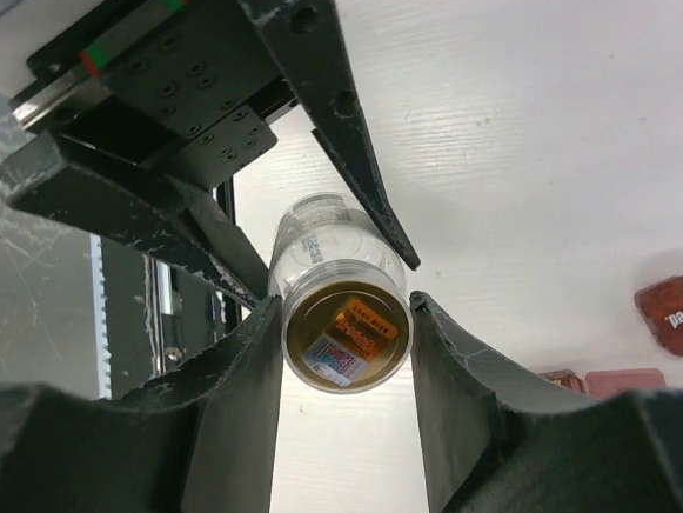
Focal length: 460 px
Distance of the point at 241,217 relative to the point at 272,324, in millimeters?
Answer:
about 244 mm
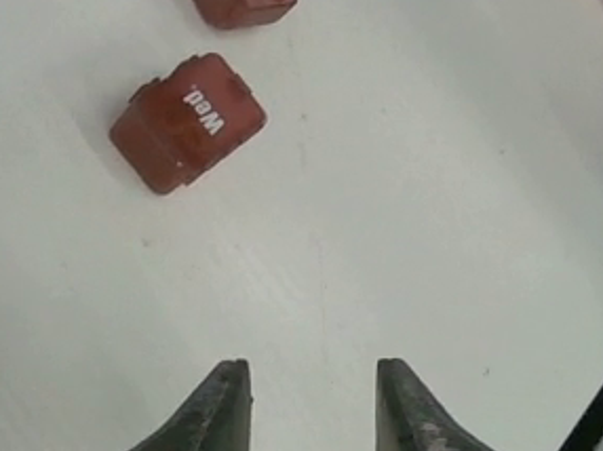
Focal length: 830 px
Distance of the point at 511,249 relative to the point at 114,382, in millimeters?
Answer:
about 185 mm
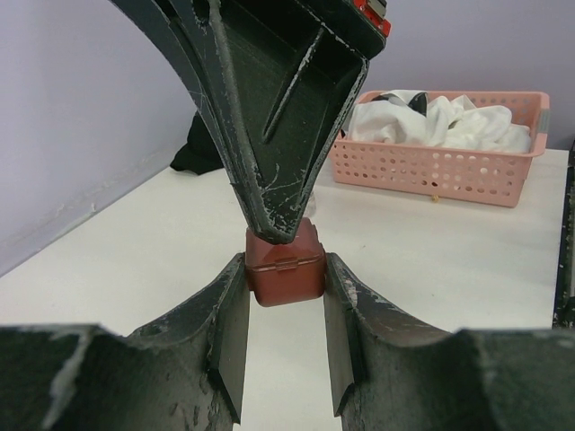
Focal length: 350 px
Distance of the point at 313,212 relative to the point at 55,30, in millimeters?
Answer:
about 520 mm
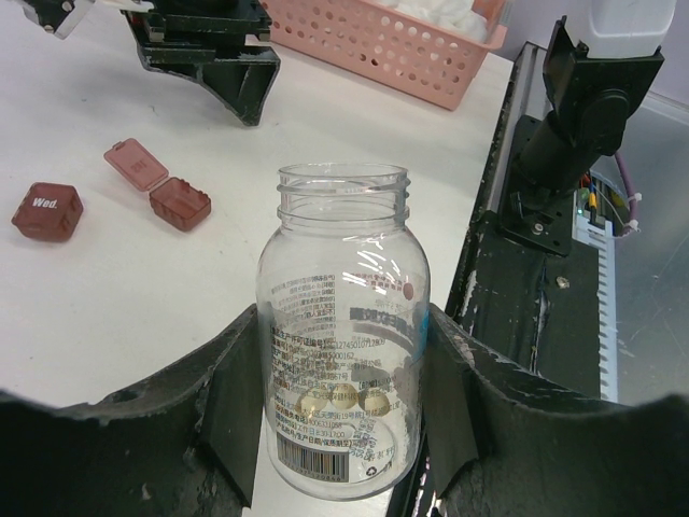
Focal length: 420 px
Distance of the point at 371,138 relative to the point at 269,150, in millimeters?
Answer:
about 106 mm
